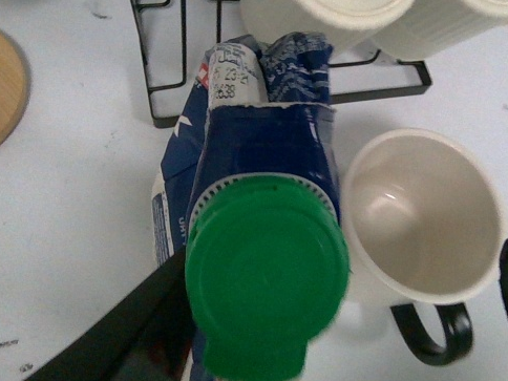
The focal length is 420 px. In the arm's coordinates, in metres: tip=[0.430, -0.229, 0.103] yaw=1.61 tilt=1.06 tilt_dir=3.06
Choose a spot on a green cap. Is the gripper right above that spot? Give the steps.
Green cap: at (266, 289)
Spot straight below the gripper: (250, 331)
Offset right in the image ≈ -0.022 m (as if seen from straight overhead; perspective puts the point's pixel right of the landing spot)
Offset up in the image ≈ -0.017 m (as if seen from straight overhead; perspective puts the point's pixel above the landing spot)
Image right, in the arm's axes = (cos(yaw), sin(yaw)) = (cos(1.61), sin(1.61)) = (-0.039, 0.999)
Image up, in the arm's axes = (-sin(yaw), cos(yaw)) = (-0.999, -0.039)
Move = offset right × image right + offset up × image up = -0.022 × (-0.039, 0.999) + (-0.017) × (-0.999, -0.039) = (0.018, -0.021) m
Target = tip + move = (0.430, -0.229) + (0.018, -0.021) = (0.448, -0.250) m
Length of the move = √(0.018² + (-0.021)²) = 0.028 m
Lined up (within 0.02 m)? 0.028 ≥ 0.02, so no
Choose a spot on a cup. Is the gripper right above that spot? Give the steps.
Cup: at (423, 215)
Spot straight below the gripper: (250, 331)
Offset right in the image ≈ 0.113 m
Offset up in the image ≈ 0.078 m
Image right, in the arm's axes = (cos(yaw), sin(yaw)) = (cos(1.61), sin(1.61)) = (-0.039, 0.999)
Image up, in the arm's axes = (-sin(yaw), cos(yaw)) = (-0.999, -0.039)
Move = offset right × image right + offset up × image up = 0.113 × (-0.039, 0.999) + 0.078 × (-0.999, -0.039) = (-0.082, 0.110) m
Target = tip + move = (0.430, -0.229) + (-0.082, 0.110) = (0.348, -0.119) m
Length of the move = √((-0.082)² + 0.110²) = 0.137 m
Lined up (within 0.02 m)? 0.137 ≥ 0.02, so no
